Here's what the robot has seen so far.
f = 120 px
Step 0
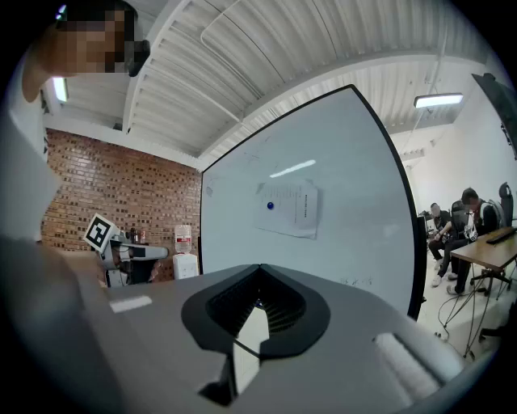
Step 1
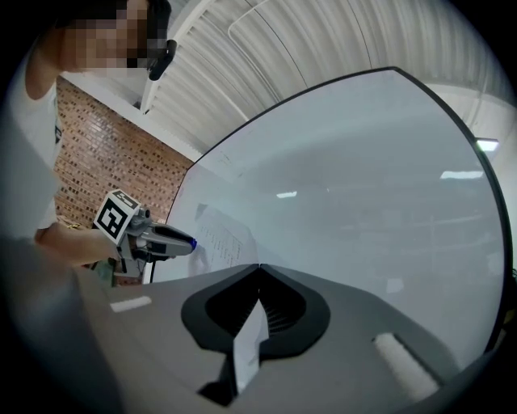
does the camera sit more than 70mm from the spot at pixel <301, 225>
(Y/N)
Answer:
Y.
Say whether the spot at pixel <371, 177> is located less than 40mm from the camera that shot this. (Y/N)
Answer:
N.
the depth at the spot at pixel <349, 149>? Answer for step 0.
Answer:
327mm.
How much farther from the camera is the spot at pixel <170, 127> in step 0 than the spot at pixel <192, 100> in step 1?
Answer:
260mm.
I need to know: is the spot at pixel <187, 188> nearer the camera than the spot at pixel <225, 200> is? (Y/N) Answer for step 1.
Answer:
N.
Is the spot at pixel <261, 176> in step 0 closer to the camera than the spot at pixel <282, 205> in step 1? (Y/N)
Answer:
N.
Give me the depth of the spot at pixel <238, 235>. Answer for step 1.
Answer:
215mm.
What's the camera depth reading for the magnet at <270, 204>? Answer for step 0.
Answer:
522mm.
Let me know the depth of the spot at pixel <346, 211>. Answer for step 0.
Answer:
330mm.
